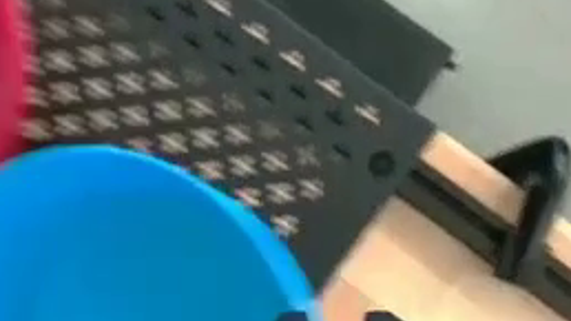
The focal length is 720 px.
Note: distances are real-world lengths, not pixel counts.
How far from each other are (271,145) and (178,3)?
60 millimetres

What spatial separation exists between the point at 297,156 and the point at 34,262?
3.74 inches

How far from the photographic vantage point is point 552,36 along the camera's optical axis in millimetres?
1302

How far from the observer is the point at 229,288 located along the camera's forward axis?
0.703ft

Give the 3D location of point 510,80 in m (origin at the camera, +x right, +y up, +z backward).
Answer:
(0.392, 0.137, -1.278)

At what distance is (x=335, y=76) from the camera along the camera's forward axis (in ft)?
0.848

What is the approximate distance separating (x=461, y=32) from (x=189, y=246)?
1153 mm

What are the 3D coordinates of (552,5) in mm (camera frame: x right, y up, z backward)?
(475, 273, -1313)

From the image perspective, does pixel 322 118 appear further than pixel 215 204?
Yes

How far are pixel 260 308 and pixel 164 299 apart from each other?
30 millimetres

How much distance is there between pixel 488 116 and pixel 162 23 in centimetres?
107.8

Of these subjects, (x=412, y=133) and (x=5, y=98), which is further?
(x=412, y=133)

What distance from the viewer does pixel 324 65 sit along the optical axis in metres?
0.259

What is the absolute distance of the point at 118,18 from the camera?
258mm

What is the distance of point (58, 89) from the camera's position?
0.830 ft

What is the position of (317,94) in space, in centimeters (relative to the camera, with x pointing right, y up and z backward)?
(1.1, 2.3, -25.7)

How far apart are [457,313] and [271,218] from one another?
175 millimetres

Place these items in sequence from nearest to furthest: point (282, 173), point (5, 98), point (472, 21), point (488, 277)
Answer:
point (5, 98)
point (282, 173)
point (488, 277)
point (472, 21)

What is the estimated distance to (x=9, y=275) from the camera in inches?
8.06

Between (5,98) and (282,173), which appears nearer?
(5,98)

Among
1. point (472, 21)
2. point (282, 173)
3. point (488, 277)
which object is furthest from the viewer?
point (472, 21)

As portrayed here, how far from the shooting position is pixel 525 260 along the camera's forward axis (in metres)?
0.362

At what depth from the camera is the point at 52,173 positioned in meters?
0.198
